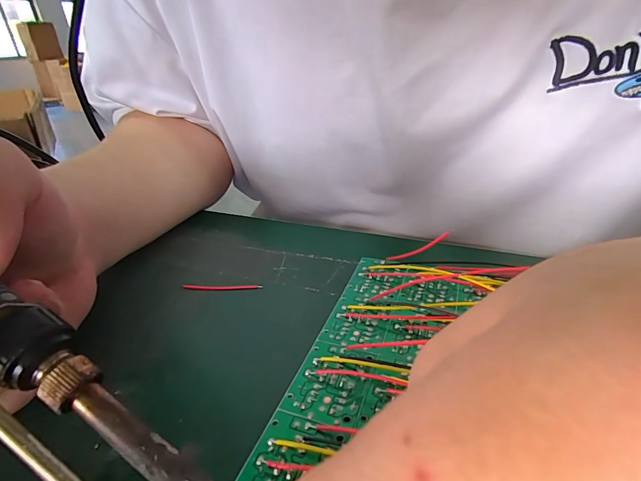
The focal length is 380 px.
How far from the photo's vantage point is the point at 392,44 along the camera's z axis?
0.618 ft

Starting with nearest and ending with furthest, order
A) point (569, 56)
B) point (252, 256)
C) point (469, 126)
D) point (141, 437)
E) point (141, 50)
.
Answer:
point (141, 437), point (569, 56), point (469, 126), point (252, 256), point (141, 50)

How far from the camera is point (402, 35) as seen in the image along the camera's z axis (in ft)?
0.61

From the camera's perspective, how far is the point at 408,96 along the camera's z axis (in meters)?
0.21

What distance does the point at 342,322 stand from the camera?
0.16m

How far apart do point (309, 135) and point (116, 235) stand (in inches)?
5.58

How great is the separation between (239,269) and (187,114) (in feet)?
0.55

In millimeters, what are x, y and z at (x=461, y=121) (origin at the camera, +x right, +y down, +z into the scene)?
(81, -69, 217)

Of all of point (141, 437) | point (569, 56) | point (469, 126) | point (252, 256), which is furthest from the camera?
point (252, 256)

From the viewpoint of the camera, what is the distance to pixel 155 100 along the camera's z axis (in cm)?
31.4

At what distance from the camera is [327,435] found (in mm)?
114

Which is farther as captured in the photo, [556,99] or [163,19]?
[163,19]

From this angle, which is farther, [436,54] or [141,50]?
[141,50]

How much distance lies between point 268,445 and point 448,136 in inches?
7.49

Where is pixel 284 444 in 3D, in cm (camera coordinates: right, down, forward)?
(-1.1, 6.1, 11.2)

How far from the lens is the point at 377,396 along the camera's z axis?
0.415ft

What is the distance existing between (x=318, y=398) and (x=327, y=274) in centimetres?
10.3

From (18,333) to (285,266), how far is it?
0.15m

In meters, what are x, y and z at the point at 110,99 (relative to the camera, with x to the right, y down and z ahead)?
(-0.182, -0.122, 0.326)

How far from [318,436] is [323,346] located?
3.9cm

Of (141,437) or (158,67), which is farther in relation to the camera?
(158,67)

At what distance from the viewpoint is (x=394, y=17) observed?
0.588 ft

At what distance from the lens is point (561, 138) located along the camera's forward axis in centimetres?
19.9
